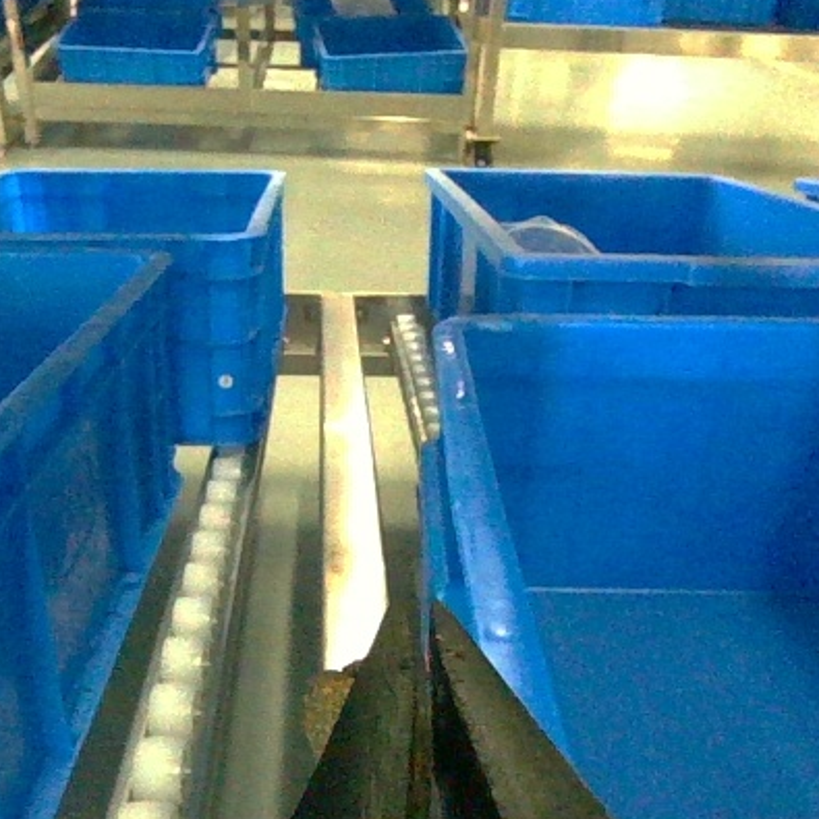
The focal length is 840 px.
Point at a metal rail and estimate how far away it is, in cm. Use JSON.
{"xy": [347, 496], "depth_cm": 59.5}
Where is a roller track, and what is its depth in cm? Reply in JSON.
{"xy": [179, 637], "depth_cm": 45.5}
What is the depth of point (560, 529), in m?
0.464
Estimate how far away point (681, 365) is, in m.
0.423
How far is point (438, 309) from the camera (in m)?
0.912
